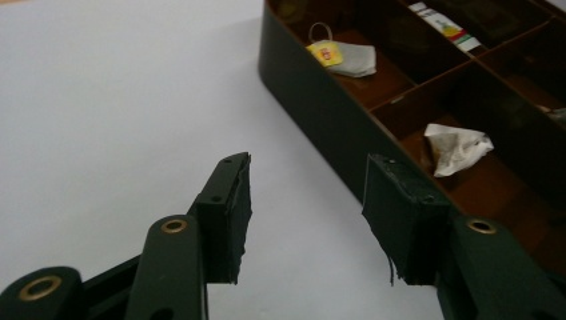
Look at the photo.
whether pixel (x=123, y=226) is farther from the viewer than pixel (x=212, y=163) No.
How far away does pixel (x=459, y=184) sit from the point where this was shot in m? Around 0.211 m.
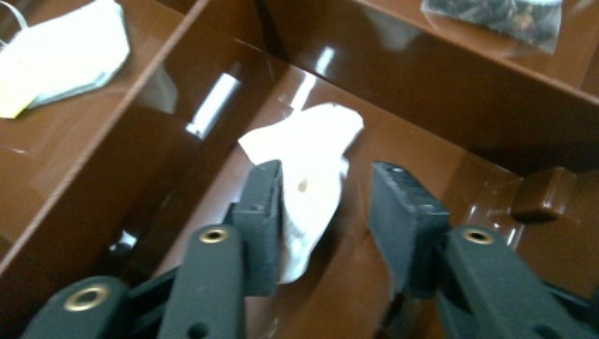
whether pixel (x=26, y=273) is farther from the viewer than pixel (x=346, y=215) No.
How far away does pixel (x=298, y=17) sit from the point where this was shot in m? Around 0.103 m.
